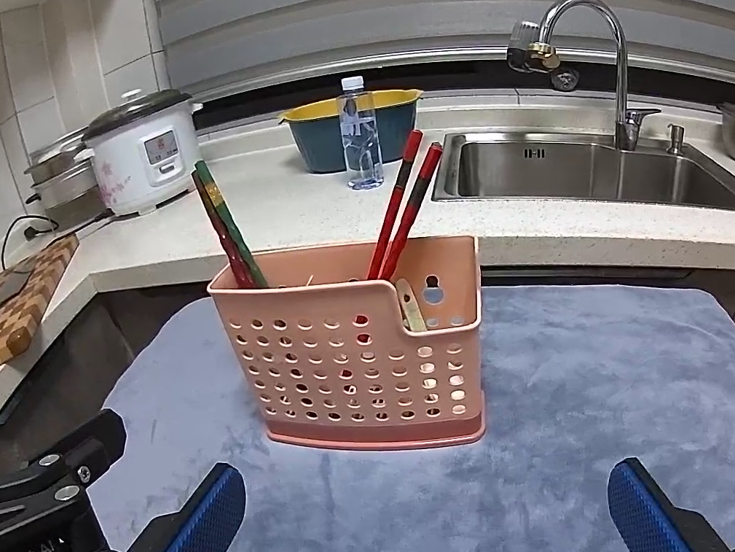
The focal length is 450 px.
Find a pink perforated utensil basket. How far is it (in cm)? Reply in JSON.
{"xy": [333, 363], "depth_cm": 30.0}
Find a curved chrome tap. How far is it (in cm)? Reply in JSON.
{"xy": [532, 51], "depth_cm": 62.7}
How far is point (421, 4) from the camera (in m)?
0.806
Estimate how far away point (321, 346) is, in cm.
29.3
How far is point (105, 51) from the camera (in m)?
0.808
